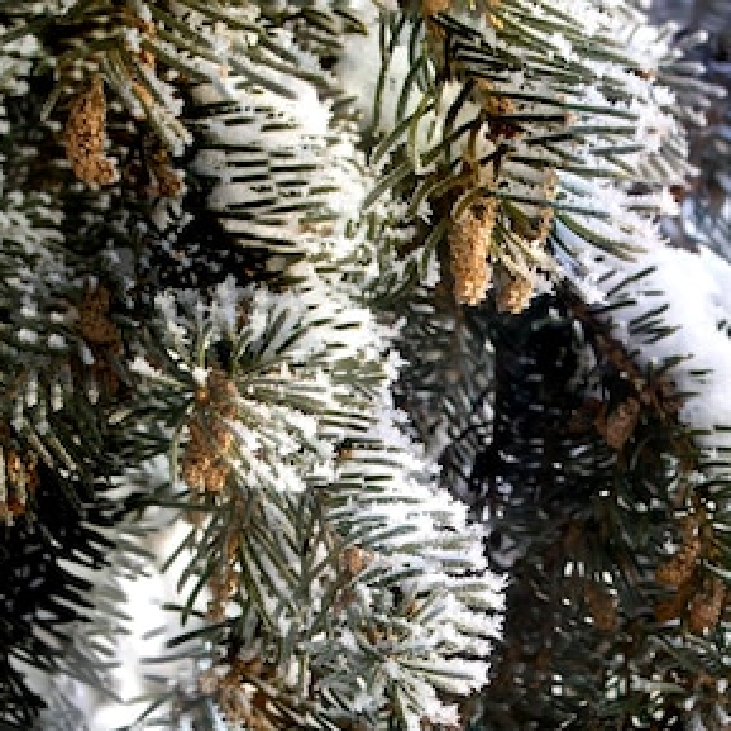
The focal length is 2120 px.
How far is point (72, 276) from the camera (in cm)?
74.7
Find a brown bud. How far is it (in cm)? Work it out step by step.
Location: (89, 137)
Edges: (89, 82), (94, 185)
Apparent size = √((94 − 89)² + (185 − 82)²) = 103 px
Real size ≈ 3.3 cm
Depth = focal length × real size ÷ apparent size = 2120 × 3.3 ÷ 103 = 67.9 cm
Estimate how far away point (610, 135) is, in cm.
68.3
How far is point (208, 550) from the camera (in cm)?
70.8
